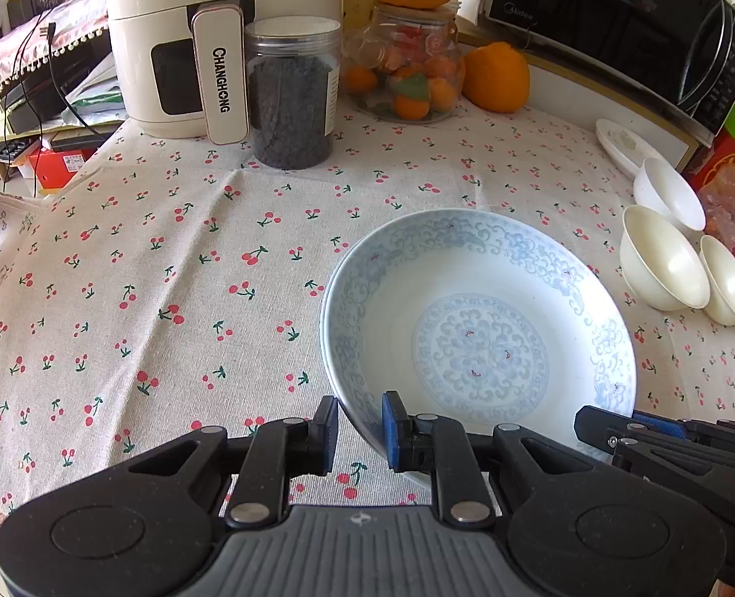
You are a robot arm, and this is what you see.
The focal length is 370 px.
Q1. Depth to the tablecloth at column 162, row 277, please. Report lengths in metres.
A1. Looks like 0.223 m.

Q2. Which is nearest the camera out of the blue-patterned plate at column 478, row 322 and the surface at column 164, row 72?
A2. It looks like the blue-patterned plate at column 478, row 322 is nearer.

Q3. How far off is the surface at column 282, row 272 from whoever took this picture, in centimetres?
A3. The camera is 23.5 cm from the surface at column 282, row 272.

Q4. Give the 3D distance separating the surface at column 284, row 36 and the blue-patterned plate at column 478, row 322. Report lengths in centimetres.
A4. 22.6 cm

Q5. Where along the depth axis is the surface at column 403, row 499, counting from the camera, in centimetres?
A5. Its depth is about 16.2 cm.

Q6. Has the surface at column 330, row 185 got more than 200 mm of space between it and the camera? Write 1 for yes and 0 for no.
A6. 1

